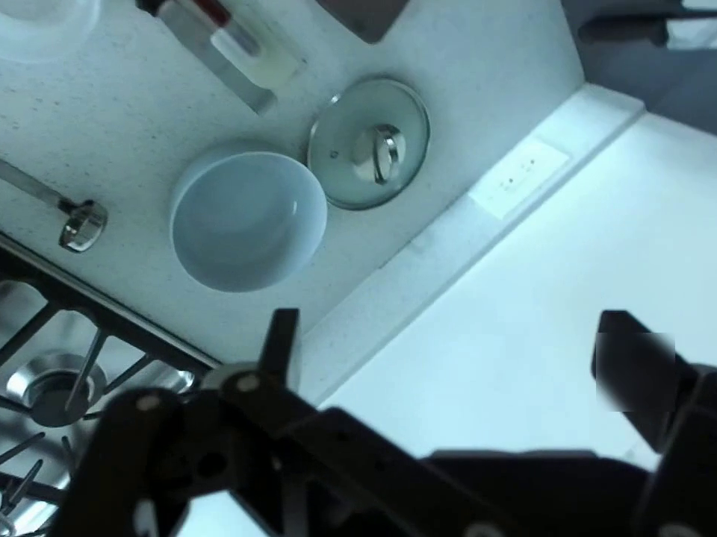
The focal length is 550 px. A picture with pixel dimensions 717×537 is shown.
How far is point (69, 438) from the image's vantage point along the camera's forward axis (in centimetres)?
70.6

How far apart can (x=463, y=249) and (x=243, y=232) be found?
0.305 meters

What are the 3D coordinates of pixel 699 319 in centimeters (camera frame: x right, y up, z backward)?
(35.3, -5.3, -57.7)

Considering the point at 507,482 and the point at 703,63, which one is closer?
the point at 507,482

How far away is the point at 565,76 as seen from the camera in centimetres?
78.6

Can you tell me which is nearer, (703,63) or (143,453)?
(143,453)

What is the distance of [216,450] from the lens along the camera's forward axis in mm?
112

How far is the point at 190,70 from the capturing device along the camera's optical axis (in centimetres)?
55.0

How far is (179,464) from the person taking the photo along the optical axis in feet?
0.357

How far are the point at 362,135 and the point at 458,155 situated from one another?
172mm

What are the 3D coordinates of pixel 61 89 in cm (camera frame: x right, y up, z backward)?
(-27.8, 16.8, -50.5)

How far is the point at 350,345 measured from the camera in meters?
0.782

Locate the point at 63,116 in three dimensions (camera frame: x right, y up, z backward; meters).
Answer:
(-0.284, 0.146, -0.518)

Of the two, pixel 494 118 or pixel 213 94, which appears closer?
pixel 213 94

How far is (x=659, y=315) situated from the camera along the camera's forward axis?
600 millimetres

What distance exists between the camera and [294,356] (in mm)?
138

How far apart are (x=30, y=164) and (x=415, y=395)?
1.658 ft

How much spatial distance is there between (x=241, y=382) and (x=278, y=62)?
530mm

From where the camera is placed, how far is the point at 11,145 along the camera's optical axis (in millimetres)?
511

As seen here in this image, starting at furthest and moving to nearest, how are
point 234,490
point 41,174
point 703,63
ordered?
point 703,63, point 41,174, point 234,490

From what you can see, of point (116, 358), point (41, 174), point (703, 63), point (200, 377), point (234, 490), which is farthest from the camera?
point (200, 377)

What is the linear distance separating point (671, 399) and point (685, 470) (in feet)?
0.161

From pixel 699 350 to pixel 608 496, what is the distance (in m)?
0.565
